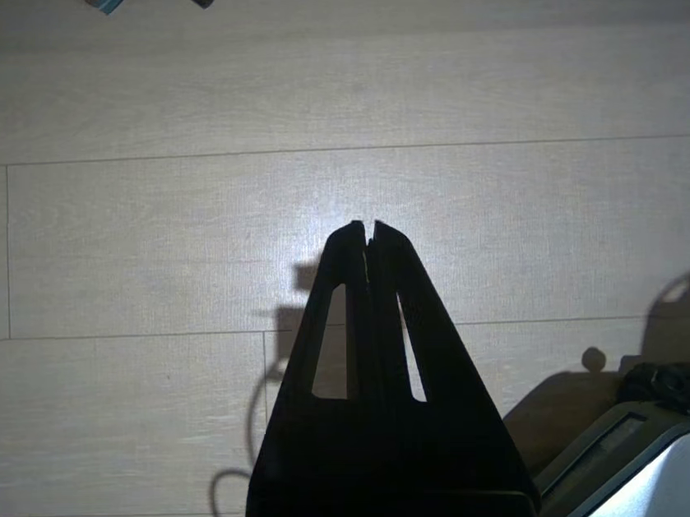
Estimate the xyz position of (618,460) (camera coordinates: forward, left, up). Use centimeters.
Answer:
(35.9, -18.0, -13.4)

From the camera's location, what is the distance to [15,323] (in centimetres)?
57.9

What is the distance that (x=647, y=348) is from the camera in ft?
1.951

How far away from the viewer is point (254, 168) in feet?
1.943

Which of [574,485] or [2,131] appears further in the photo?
[2,131]

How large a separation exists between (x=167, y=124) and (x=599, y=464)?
0.525m

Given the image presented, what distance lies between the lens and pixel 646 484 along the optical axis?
1.117 feet

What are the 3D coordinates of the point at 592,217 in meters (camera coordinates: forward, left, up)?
(0.600, -0.271, 0.045)

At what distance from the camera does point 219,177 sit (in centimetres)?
59.1

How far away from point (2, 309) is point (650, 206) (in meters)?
0.732

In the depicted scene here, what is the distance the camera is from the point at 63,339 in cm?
57.9

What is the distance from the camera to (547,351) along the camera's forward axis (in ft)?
1.941

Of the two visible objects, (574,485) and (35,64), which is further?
(35,64)

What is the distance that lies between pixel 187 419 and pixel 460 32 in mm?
527

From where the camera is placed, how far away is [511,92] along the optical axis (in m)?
0.603

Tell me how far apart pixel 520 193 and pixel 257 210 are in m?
0.291

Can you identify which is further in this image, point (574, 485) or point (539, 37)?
point (539, 37)

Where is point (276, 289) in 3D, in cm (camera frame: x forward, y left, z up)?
(58.6, 7.6, -3.4)

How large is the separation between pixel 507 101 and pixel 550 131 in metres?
0.059

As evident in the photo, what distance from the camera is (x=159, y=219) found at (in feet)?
1.925

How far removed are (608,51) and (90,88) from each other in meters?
0.585
